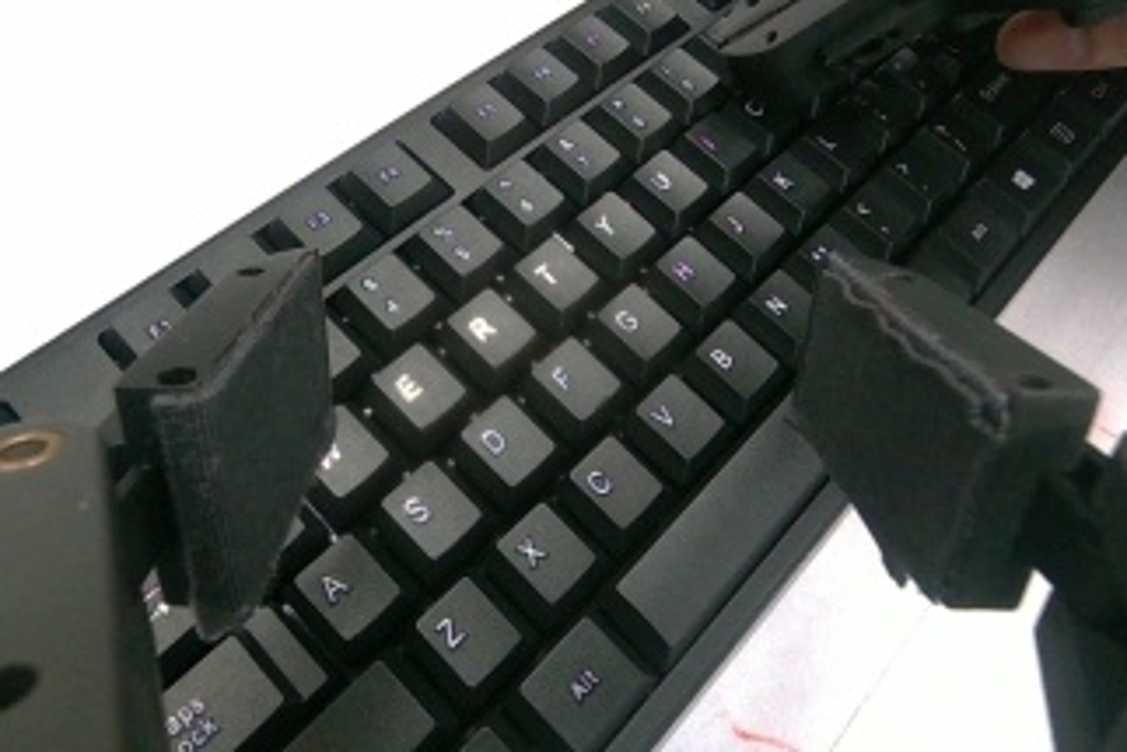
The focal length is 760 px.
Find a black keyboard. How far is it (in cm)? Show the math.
Pixel: (572, 232)
Opposite edges: (417, 108), (751, 625)
Size in pixels = √((751 - 417)² + (625 - 108)²) = 616 px
Actual size ≈ 13.2 cm
Depth = focal length · actual size / size in pixels = 760 · 13.2 / 616 = 16.3 cm
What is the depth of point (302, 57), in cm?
20.1
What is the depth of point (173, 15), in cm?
20.2
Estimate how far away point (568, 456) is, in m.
0.15
